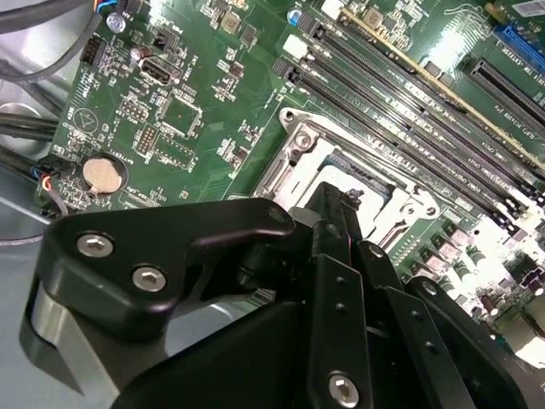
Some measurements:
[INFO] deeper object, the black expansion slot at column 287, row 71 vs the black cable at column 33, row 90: The black cable.
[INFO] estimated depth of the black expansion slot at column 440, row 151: 8 inches.
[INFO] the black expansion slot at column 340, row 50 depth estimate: 7 inches.
